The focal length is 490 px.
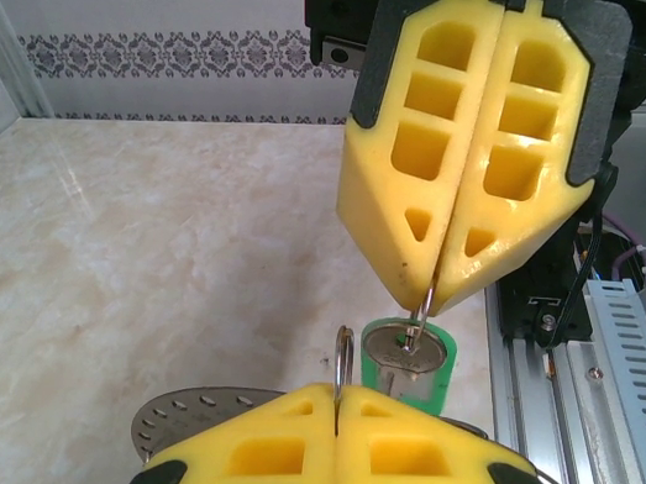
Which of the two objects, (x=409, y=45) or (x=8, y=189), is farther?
(x=8, y=189)

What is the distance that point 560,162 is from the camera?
9.3 cm

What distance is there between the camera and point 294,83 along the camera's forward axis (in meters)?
0.728

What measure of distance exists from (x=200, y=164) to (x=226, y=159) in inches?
1.34

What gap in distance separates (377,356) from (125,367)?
1.177 ft

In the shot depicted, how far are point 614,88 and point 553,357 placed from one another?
0.330 m

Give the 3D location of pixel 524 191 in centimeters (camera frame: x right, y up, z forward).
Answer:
(4.1, 1.0, 9.9)

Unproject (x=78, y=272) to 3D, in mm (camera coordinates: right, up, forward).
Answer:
(-250, -31, 500)

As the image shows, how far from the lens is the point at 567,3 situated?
0.321 ft

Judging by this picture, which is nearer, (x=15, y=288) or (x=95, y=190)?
(x=15, y=288)

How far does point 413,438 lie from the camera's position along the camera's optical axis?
72 millimetres

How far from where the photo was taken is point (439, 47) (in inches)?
4.04

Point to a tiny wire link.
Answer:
(421,322)

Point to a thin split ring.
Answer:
[342,359]

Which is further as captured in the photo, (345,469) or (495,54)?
(495,54)

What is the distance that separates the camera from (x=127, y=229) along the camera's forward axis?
547mm

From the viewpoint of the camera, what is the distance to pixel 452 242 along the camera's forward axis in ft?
0.304

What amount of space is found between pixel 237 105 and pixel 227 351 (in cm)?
47.8

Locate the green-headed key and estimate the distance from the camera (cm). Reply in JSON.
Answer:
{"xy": [404, 359], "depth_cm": 10.4}

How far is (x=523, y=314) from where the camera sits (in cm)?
39.2
